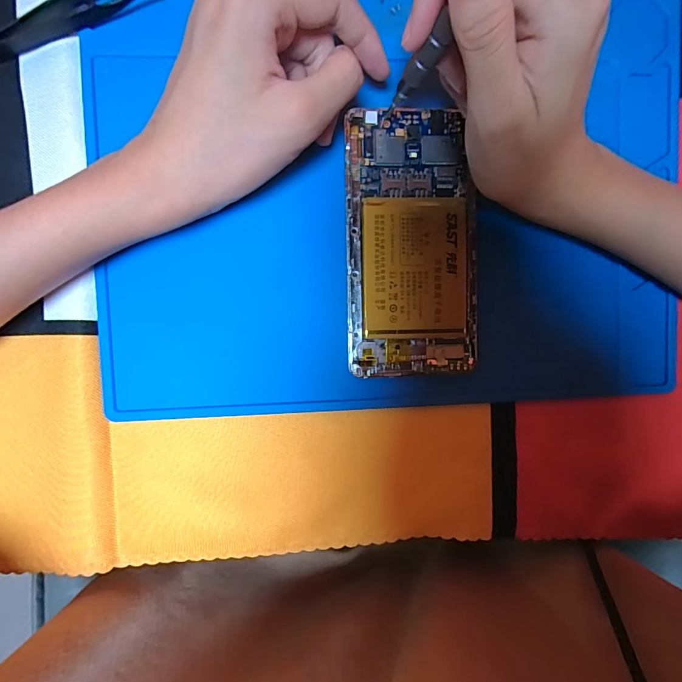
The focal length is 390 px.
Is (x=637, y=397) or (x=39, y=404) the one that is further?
(x=637, y=397)

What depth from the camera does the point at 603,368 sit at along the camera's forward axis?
22.9cm

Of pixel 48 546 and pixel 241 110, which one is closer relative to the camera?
pixel 241 110

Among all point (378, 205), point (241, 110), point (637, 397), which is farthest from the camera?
point (637, 397)

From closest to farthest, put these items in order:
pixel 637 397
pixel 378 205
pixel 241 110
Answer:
pixel 241 110, pixel 378 205, pixel 637 397

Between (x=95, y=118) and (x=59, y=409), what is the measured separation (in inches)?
5.96

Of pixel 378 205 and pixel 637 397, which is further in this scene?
pixel 637 397

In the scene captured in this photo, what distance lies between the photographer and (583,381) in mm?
231

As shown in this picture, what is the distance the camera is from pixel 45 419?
20.8 cm

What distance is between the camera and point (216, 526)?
8.45 inches

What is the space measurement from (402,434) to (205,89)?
0.190 meters

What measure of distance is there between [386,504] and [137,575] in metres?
0.149

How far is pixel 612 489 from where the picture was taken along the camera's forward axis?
0.236 m

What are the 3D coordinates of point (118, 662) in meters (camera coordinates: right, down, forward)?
(-0.112, 0.162, 0.199)

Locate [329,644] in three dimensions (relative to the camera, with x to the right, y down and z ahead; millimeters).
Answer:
(-7, 176, 228)

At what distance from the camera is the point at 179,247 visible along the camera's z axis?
209mm

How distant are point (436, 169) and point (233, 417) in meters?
0.173

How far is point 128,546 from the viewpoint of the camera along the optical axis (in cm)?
21.6

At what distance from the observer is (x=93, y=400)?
8.16 inches

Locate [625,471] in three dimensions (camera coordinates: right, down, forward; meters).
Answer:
(0.170, 0.078, 0.235)

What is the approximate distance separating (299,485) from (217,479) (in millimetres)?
45

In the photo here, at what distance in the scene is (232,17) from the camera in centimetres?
14.3

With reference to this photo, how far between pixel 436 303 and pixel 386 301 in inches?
1.06
